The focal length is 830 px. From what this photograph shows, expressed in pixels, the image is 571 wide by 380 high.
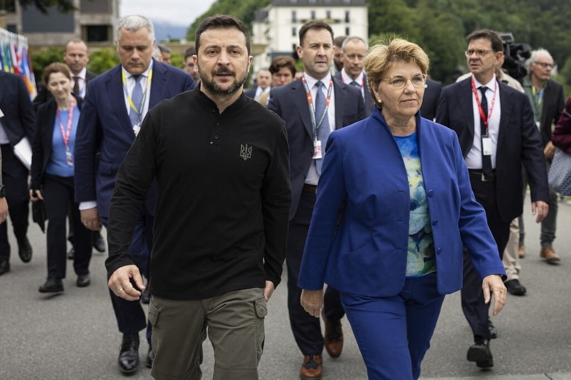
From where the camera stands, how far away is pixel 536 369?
18.4 ft

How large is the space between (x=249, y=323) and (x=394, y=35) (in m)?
1.61

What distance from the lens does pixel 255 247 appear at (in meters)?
3.73

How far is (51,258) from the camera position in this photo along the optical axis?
7918mm

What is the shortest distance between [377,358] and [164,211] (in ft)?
3.76

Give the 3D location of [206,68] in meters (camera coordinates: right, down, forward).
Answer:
(-0.35, -0.54, 3.67)

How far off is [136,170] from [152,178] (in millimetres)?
79

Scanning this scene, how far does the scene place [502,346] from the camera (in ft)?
20.3

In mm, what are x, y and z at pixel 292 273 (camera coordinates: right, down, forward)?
(48, 561, 5527)

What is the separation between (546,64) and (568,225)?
404 cm

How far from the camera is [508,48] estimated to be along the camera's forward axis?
8.41 m

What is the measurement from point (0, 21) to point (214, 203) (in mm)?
24953

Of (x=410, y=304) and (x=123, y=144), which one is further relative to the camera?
(x=123, y=144)

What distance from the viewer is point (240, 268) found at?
3.65 m

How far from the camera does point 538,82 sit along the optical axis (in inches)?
362

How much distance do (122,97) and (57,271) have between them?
3.17m

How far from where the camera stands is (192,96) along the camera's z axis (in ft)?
12.3

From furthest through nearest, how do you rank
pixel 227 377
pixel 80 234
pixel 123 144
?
1. pixel 80 234
2. pixel 123 144
3. pixel 227 377

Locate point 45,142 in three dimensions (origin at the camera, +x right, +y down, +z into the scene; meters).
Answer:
(-2.31, -0.46, 7.96)

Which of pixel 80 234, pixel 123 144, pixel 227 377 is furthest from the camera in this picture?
pixel 80 234

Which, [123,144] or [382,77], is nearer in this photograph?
[382,77]

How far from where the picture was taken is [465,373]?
5.52 meters

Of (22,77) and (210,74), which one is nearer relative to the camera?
(210,74)
